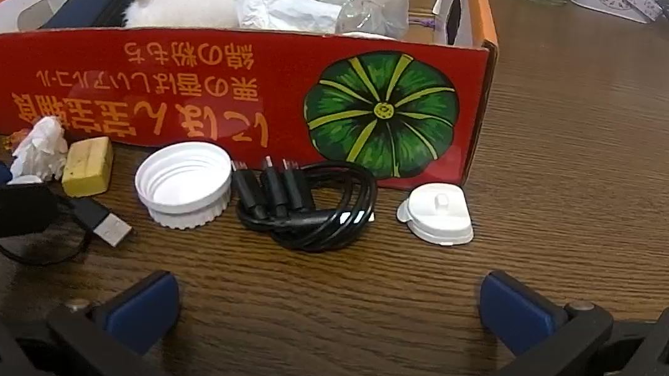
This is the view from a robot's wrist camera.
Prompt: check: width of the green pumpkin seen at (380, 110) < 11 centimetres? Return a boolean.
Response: True

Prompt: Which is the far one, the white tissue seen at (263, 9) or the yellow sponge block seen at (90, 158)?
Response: The white tissue

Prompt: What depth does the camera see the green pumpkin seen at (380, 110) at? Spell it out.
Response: Seventeen centimetres

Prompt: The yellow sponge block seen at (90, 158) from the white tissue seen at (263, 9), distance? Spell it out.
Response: Twelve centimetres

